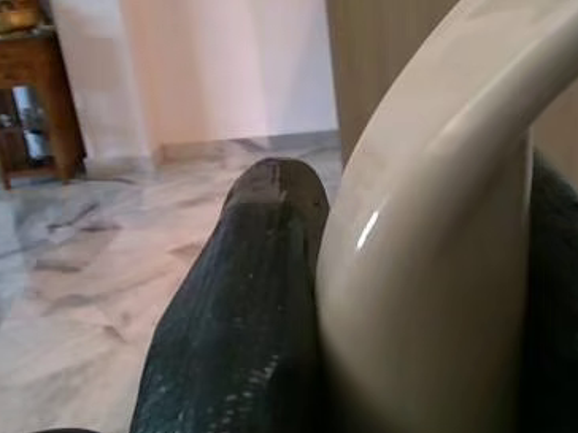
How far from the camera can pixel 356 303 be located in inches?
2.33

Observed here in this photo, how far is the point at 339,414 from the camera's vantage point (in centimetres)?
6.4

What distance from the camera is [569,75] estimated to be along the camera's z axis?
0.226ft

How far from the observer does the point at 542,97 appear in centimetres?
6.7

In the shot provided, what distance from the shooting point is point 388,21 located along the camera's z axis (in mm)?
850

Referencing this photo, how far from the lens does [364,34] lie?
33.93 inches

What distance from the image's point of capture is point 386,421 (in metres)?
0.062
